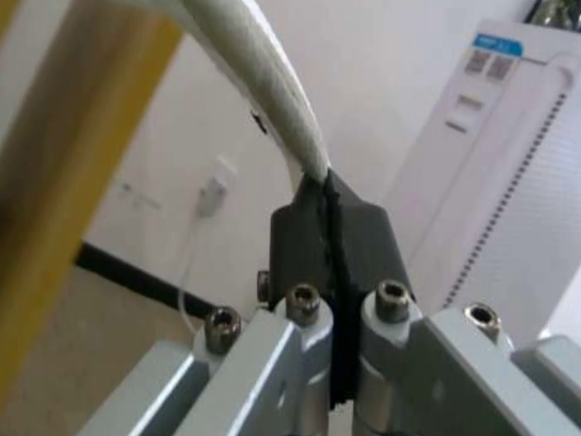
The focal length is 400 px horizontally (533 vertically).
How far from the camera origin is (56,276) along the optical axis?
332 millimetres

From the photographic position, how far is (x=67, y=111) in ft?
1.26

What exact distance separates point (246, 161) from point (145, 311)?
17.23 inches

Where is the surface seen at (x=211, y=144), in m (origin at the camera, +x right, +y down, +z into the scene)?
(-0.229, -0.160, 1.149)

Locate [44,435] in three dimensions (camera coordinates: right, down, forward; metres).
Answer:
(-0.388, 0.258, 0.632)

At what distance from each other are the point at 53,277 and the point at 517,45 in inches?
42.19

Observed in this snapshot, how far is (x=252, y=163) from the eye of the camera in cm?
123.8

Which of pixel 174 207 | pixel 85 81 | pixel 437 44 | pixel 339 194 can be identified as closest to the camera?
pixel 339 194

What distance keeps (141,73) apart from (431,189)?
862 mm

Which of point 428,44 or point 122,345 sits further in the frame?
point 428,44

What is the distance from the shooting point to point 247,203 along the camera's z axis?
1.27 m

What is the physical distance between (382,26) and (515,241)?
26.02 inches

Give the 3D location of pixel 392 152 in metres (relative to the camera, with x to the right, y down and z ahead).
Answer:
(0.389, -0.188, 1.529)

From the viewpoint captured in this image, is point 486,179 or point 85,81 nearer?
point 85,81

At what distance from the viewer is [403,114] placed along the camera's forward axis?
1490mm

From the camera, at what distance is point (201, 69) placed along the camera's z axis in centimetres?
105.8

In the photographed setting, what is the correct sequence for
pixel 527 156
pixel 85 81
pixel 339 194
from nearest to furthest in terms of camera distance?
pixel 339 194, pixel 85 81, pixel 527 156

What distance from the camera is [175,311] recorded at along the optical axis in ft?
4.12

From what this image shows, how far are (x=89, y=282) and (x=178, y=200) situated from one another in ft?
0.93

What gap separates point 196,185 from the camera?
3.835ft

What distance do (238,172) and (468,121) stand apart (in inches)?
25.66

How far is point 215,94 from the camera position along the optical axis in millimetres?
1105
